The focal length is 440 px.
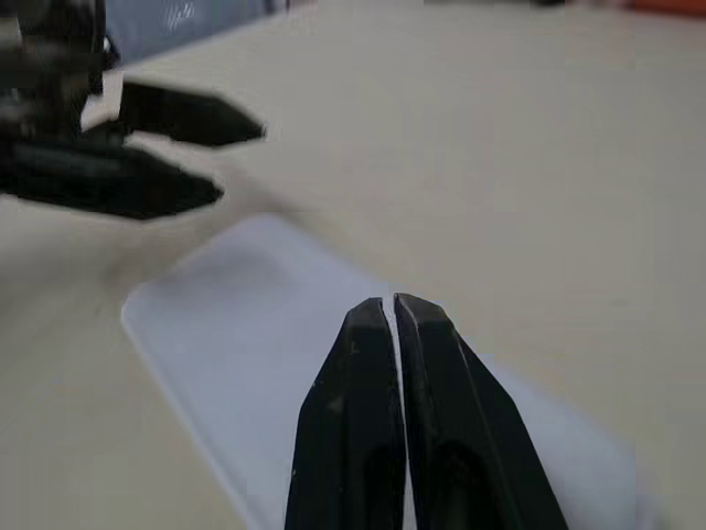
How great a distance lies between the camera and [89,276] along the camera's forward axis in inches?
10.46

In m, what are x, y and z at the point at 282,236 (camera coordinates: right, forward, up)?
(-0.038, 0.257, 0.017)

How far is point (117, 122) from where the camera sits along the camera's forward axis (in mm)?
227

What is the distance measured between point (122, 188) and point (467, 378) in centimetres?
16.1

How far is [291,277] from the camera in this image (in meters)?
0.231

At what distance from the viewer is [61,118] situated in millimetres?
176

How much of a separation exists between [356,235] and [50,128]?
0.490 feet

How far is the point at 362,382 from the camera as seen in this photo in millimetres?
67

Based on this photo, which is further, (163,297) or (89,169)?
(163,297)

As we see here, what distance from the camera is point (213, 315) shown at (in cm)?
22.2

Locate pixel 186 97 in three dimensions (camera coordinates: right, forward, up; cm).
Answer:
(-8.3, 22.2, 8.6)

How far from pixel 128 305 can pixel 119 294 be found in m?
0.013

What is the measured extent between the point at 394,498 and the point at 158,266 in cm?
23.4

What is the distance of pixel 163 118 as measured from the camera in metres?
0.228

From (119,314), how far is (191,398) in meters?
0.080

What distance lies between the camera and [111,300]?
24.6 cm

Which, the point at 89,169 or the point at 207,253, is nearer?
the point at 89,169

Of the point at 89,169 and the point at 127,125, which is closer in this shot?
the point at 89,169

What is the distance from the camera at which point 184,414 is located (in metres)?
0.184

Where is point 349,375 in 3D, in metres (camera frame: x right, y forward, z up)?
(0.000, 0.068, -0.017)
